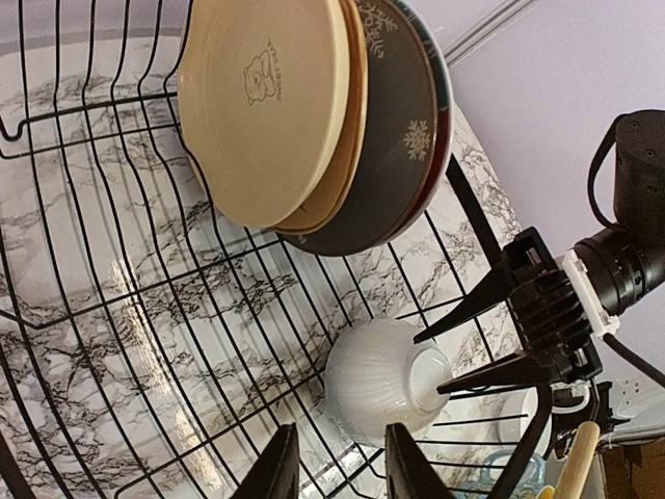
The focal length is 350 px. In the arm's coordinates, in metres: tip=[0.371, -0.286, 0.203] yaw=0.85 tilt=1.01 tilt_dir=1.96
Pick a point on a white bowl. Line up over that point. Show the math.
White bowl: at (384, 378)
Spot straight below the gripper: (200, 416)
Error right in the picture ≈ 0.115 m
Error up in the picture ≈ 0.032 m
Picture right, in the arm's axes = (cos(yaw), sin(yaw)) = (cos(0.85), sin(0.85)) = (0.660, 0.751)
Picture up, in the arm's axes = (-sin(yaw), cos(yaw)) = (-0.751, 0.660)
Move = error right * picture right + error up * picture up = 0.115 * (0.660, 0.751) + 0.032 * (-0.751, 0.660) = (0.052, 0.107) m
New position = tip + move = (0.371, -0.286) + (0.052, 0.107) = (0.423, -0.179) m
Distance to move = sqrt(0.052^2 + 0.107^2) = 0.119 m
Lined up already (within 0.02 m)? 0.119 >= 0.02, so no
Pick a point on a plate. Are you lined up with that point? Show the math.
Plate: at (264, 68)
Spot straight below the gripper: (200, 416)
Error right in the picture ≈ -0.026 m (measured parallel to the ground, though from here the point appears right of the landing spot)
Error up in the picture ≈ 0.199 m
Picture right, in the arm's axes = (cos(yaw), sin(yaw)) = (cos(0.85), sin(0.85)) = (0.660, 0.751)
Picture up, in the arm's axes = (-sin(yaw), cos(yaw)) = (-0.751, 0.660)
Move = error right * picture right + error up * picture up = -0.026 * (0.660, 0.751) + 0.199 * (-0.751, 0.660) = (-0.167, 0.112) m
New position = tip + move = (0.371, -0.286) + (-0.167, 0.112) = (0.204, -0.174) m
Distance to move = sqrt((-0.167)^2 + 0.112^2) = 0.201 m
Lined up (within 0.02 m)? 0.201 >= 0.02, so no
